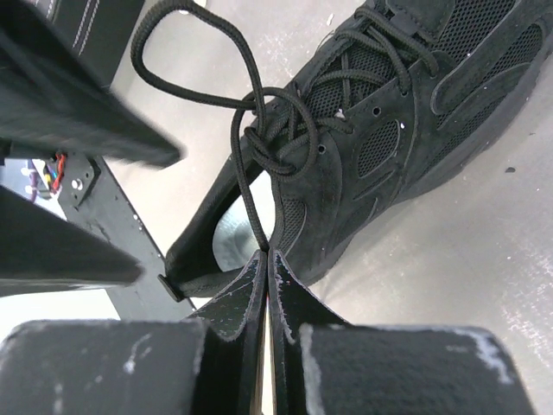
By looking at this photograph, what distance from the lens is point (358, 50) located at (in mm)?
163

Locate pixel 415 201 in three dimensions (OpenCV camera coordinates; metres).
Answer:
(0.095, -0.006, 0.231)

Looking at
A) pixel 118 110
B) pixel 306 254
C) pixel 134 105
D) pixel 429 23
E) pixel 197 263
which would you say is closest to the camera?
pixel 118 110

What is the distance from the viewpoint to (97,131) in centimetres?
9.9

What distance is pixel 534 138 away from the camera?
19.3cm

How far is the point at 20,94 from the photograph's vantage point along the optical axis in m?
0.088

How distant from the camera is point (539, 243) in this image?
197 mm

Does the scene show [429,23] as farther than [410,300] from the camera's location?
No

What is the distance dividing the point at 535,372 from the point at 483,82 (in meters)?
0.176

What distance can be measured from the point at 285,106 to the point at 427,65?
0.066 meters

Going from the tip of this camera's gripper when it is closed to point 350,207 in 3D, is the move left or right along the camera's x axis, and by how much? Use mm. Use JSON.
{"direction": "right", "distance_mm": 43}

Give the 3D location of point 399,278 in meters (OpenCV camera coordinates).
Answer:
(0.088, 0.049, 0.242)

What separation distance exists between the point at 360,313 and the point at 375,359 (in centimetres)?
24.4

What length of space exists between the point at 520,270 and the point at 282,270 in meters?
0.171

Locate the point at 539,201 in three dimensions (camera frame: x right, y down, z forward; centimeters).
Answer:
(15.3, -0.5, 19.5)

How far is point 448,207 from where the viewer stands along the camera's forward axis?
0.220 metres

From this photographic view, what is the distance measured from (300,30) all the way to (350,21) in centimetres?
10.7

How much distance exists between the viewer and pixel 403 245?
238 millimetres

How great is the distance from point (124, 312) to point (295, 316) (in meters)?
0.400

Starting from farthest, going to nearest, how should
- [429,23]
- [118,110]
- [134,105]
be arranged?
[134,105], [429,23], [118,110]

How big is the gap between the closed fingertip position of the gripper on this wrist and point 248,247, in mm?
95

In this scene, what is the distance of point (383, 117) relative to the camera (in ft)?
0.512

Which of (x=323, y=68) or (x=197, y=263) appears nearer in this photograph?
(x=323, y=68)

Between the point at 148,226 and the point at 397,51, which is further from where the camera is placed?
the point at 148,226

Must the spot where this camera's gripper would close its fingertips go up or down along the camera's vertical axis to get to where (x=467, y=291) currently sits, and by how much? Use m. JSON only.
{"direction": "down", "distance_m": 0.033}

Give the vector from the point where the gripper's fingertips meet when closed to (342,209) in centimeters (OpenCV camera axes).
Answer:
(3.9, -2.0, 3.1)

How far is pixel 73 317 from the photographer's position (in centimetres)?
48.5
